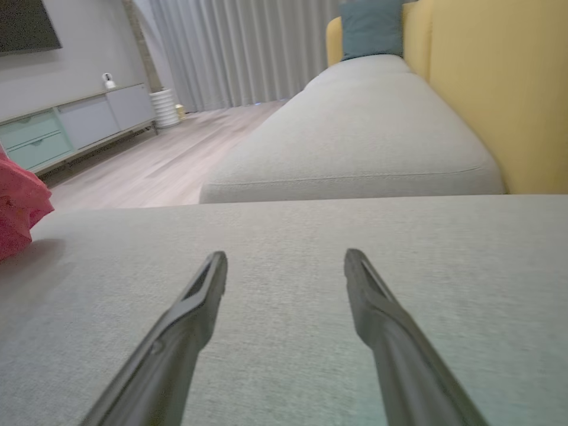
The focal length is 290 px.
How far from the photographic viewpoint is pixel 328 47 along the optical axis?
2.520 metres

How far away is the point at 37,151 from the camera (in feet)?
6.297

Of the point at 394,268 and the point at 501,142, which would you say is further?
the point at 501,142

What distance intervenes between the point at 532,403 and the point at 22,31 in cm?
309.8

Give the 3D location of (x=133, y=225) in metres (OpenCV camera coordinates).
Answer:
(-0.192, 0.016, 0.368)

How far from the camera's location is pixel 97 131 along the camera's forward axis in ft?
7.821

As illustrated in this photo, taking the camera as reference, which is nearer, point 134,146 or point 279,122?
point 279,122

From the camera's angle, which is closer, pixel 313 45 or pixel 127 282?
pixel 127 282

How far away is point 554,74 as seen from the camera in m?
0.369

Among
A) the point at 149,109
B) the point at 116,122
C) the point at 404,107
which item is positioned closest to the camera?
the point at 404,107

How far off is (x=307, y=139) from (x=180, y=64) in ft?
12.368

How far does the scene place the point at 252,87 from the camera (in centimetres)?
362.6

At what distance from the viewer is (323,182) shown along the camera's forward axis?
0.507m

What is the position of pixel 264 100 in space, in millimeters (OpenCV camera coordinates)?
(-234, -1364, 3658)

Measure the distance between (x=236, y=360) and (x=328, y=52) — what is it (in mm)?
2796

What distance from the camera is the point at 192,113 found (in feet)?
12.758

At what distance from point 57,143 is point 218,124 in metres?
1.350

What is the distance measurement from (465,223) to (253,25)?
3703mm

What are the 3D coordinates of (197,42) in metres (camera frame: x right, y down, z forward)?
(-1.014, -1.986, 3.534)

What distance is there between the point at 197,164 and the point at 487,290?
1.869 m

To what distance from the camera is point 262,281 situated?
0.721 feet

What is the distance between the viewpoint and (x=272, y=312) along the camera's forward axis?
0.190m

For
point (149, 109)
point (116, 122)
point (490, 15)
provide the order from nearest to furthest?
point (490, 15) < point (116, 122) < point (149, 109)
